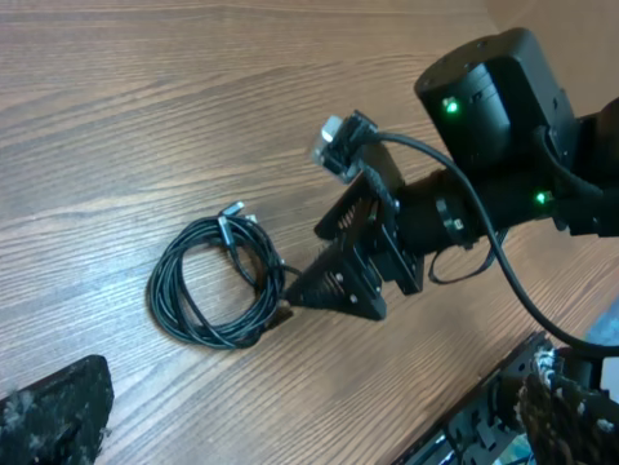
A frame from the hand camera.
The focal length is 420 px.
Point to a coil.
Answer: (219,279)
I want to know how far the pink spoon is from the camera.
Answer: no pink spoon visible
